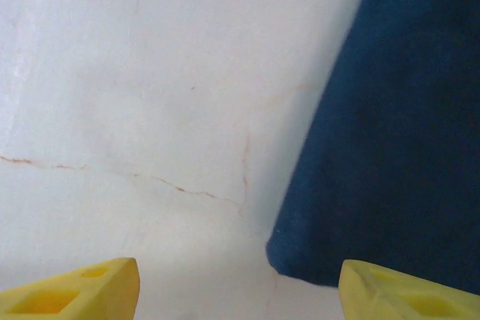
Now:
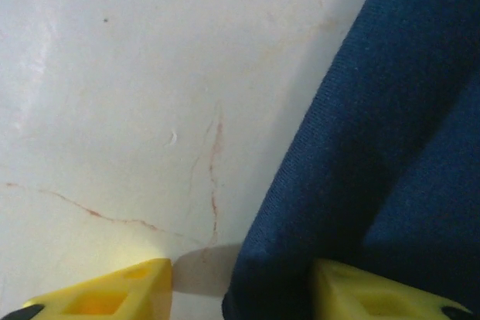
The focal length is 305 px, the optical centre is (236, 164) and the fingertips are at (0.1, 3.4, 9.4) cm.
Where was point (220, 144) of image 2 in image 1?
[249, 147]
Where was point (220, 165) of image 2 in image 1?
[249, 159]
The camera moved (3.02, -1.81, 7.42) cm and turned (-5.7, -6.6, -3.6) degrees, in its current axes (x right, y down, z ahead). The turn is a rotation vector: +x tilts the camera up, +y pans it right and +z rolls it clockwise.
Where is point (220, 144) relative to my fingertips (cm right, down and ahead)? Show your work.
Match in image 1: (249, 147)
Lens distortion: small
Without the rotation = (249, 147) rotated by (5.7, 6.6, 3.6) degrees = (287, 118)
Shift in x = 287 - 220 = 67 px
Pixels from centre = 287 - 236 = 51 px
Depth = (focal length * move right - pixels from centre * move ahead) / shift = (305 * 3.02 - 51 * 7.42) / 67 = (921.1 - 378.42) / 67 = 542.68 / 67 = 8.1 cm
Right of the camera = (x - centre x) * depth / focal length = (220 - 236) * 8.1 / 305 = -0.4 cm
Down from the camera = (y - centre y) * depth / focal length = (144 - 164) * 8.1 / 305 = -0.5 cm
From the fingertips = (right, down, depth) - fingertips = (-0.4, -0.5, 8.1) - (0.1, 3.4, 9.4) = (-0.5, -3.9, -1.3) cm
Is that point where the fingertips would close? no
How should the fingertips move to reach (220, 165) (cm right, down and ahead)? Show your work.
Match in image 1: (249, 159)
Lens distortion: small
Without the rotation = (249, 159) rotated by (5.7, 6.6, 3.6) degrees = (286, 130)
Shift in x = 286 - 220 = 66 px
Pixels from centre = 286 - 236 = 50 px
Depth = (focal length * move right - pixels from centre * move ahead) / shift = (305 * 3.02 - 50 * 7.42) / 66 = (921.1 - 371) / 66 = 550.1 / 66 = 8.3 cm
Right of the camera = (x - centre x) * depth / focal length = (220 - 236) * 8.3 / 305 = -0.4 cm
Down from the camera = (y - centre y) * depth / focal length = (165 - 164) * 8.3 / 305 = 0.0 cm
From the fingertips = (right, down, depth) - fingertips = (-0.4, 0.0, 8.3) - (0.1, 3.4, 9.4) = (-0.5, -3.4, -1.1) cm
Is that point where the fingertips would close? no
